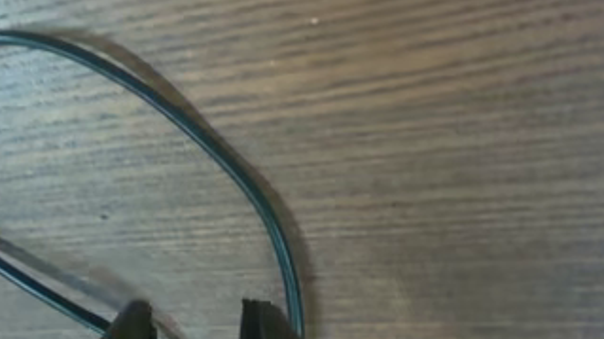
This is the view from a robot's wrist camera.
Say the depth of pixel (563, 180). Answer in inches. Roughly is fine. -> Approx. 5 in
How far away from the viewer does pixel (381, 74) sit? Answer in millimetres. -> Approx. 136 mm
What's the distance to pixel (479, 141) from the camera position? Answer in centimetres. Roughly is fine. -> Approx. 14 cm
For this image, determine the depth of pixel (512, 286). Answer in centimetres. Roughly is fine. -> Approx. 14 cm
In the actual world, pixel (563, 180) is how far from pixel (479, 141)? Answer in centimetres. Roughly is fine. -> Approx. 2 cm
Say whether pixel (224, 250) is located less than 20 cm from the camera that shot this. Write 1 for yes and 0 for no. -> 1
